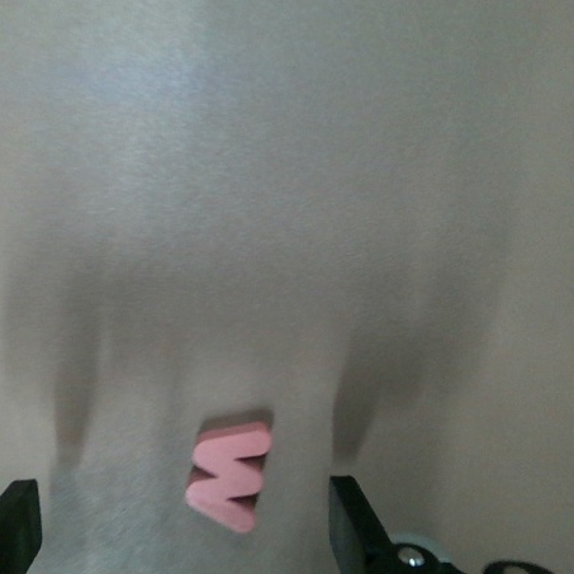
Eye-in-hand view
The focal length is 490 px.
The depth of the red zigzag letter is sixteen centimetres.
